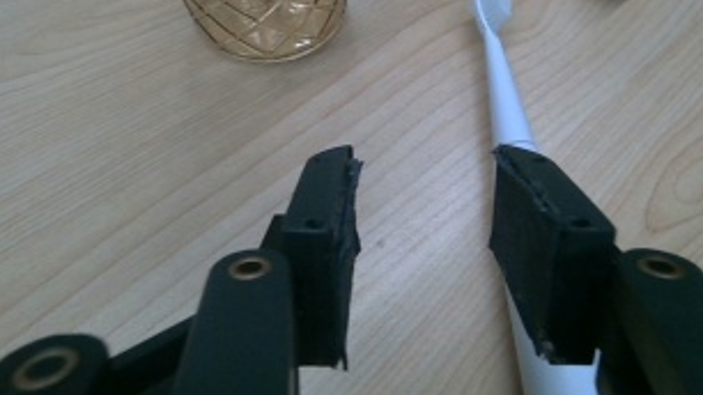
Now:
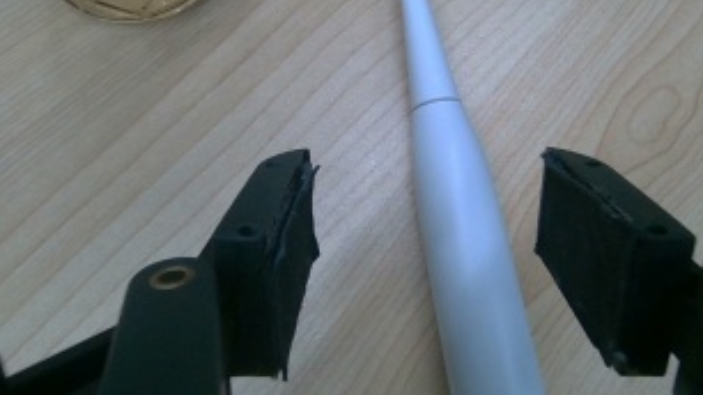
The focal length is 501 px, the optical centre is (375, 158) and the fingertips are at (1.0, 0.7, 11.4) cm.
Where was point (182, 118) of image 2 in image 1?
[292, 141]
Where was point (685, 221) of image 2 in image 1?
out of view
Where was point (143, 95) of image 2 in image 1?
[261, 119]
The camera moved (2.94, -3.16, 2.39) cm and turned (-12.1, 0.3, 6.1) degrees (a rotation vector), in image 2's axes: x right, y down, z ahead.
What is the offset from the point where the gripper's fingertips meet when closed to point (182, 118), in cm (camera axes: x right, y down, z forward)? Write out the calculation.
Same point in image 1: (292, 141)
Lens distortion: small
With the camera's turn undone = (292, 141) rotated by (12.1, -0.3, -6.1) degrees = (280, 42)
Parallax in x = 280 − 182 = 98 px
Pixels from centre = 280 − 375 = -95 px
Depth = (focal length × move right − pixels from centre × move ahead) / parallax = (501 × 2.94 − (-95) × 2.39) / 98 = (1472.94 − (-227.05)) / 98 = 1699.99 / 98 = 17.3 cm
Right of the camera = (x − centre x) × depth / focal length = (182 − 375) × 17.3 / 501 = -6.7 cm
Down from the camera = (y − centre y) × depth / focal length = (118 − 158) × 17.3 / 501 = -1.4 cm
From the fingertips = (right, down, depth) − fingertips = (-6.7, -1.4, 17.3) − (1.0, 0.7, 11.4) = (-7.7, -2.1, 5.9) cm
Between the fingers? no
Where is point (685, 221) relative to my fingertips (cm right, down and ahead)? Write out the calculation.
Same point in image 1: out of view, so can't triangulate
Depth ≈ 16.0 cm
Right of the camera = (x − centre x) × depth / focal length = (685 − 375) × 16.0 / 501 = 9.9 cm
Down from the camera = (y − centre y) × depth / focal length = (221 − 158) × 16.0 / 501 = 2.0 cm
From the fingertips = (right, down, depth) − fingertips = (9.9, 2.0, 16.0) − (1.0, 0.7, 11.4) = (8.9, 1.3, 4.6) cm
Between the fingers? no
